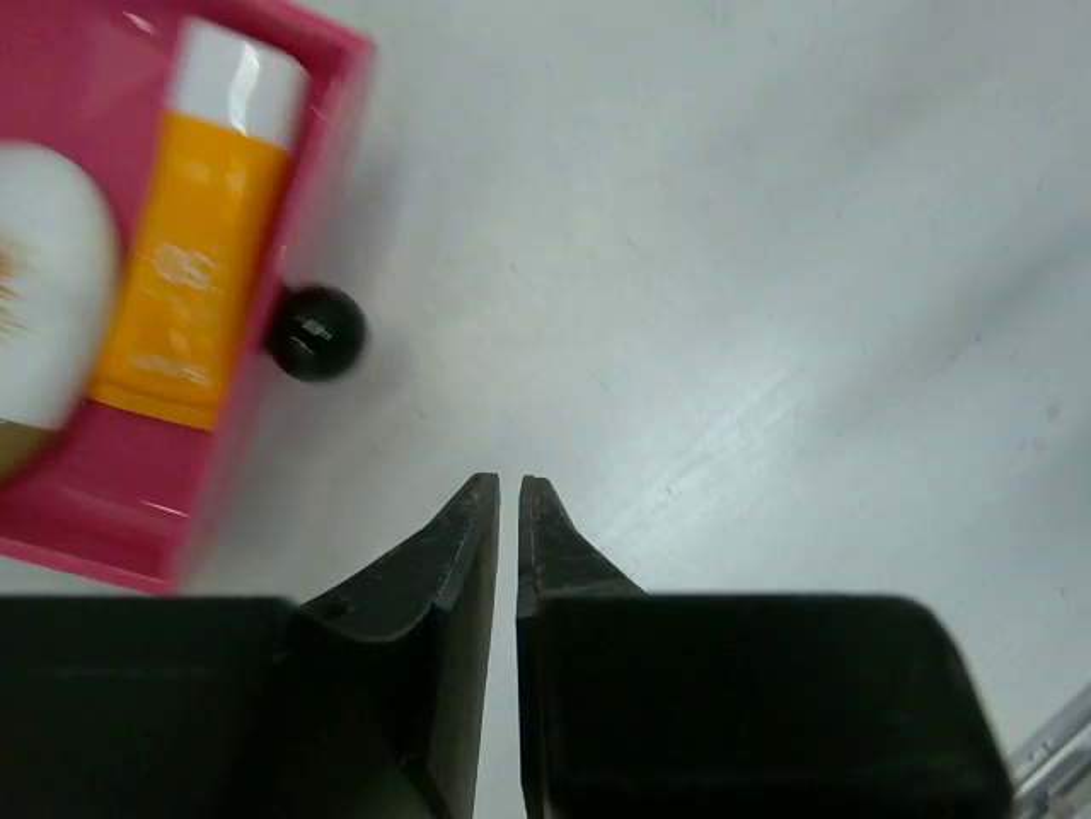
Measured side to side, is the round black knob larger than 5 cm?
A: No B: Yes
A
